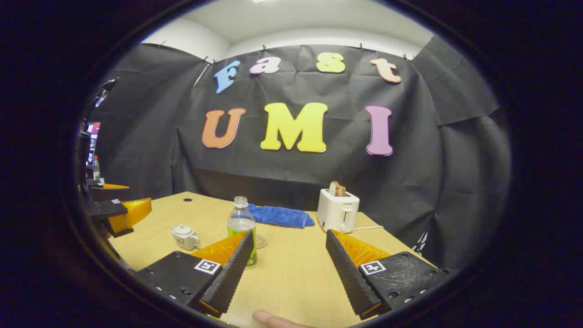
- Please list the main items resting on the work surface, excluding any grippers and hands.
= A bottle, a blue cloth, a toaster and a small white object.
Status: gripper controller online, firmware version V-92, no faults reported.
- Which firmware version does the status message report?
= The status message reports firmware version V-92.
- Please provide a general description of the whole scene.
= The fisheye view shows a light wooden table bearing several household items, with black and orange gripper jaws in the foreground. Behind the table hangs a black backdrop decorated with large colourful letters that read "Fast UMI". Part of a person's finger is visible at the bottom edge.
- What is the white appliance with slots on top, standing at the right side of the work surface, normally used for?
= It is a toaster, which is normally used for browning slices of bread.
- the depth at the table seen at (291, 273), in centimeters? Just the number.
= 26.9
